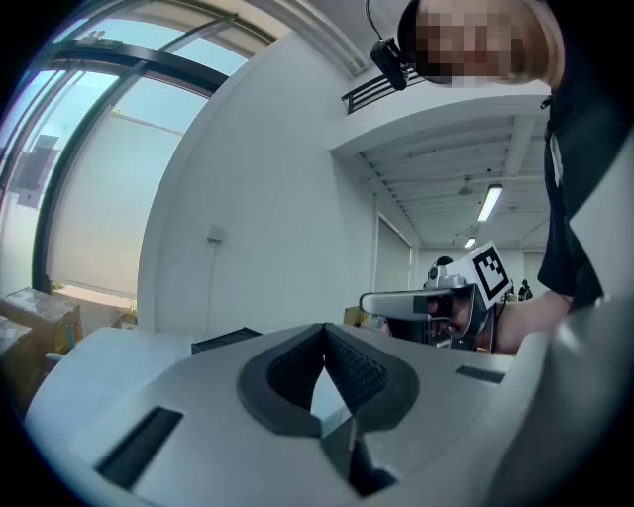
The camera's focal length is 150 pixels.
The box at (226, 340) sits 443 millimeters from the camera.
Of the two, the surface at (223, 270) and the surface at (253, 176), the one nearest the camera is the surface at (223, 270).
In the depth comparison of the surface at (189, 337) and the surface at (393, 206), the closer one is the surface at (189, 337).
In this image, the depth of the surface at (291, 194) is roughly 1114 millimeters.
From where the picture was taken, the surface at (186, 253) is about 623 millimeters away.
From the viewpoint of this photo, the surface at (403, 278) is 3947 millimeters away.
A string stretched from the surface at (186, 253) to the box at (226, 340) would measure 497 millimeters.
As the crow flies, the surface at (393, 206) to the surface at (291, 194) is 2184 millimeters.
